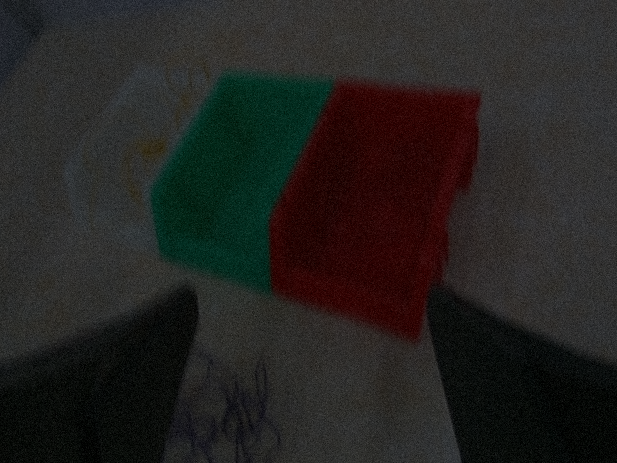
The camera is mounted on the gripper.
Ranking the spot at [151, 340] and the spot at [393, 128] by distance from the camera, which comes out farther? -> the spot at [393, 128]
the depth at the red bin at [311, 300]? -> 31.5 centimeters
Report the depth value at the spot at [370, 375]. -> 30.9 centimeters
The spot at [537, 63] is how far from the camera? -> 39.4 centimeters
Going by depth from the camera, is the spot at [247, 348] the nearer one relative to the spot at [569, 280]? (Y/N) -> N
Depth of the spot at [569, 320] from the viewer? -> 28.3 centimeters
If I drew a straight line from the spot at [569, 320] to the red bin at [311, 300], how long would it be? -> 18.3 centimeters
